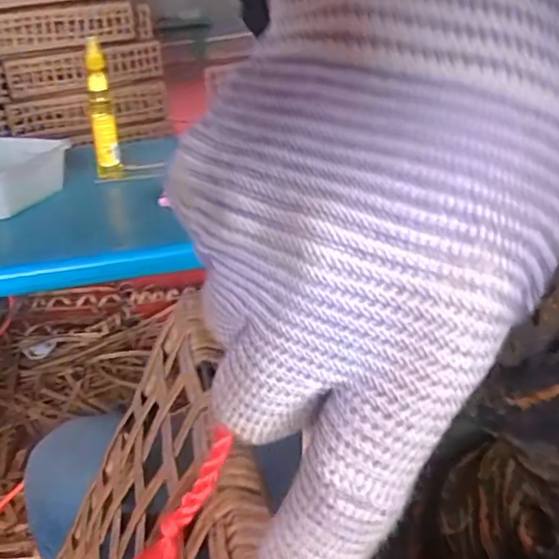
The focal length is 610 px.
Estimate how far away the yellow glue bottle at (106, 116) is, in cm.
101.9
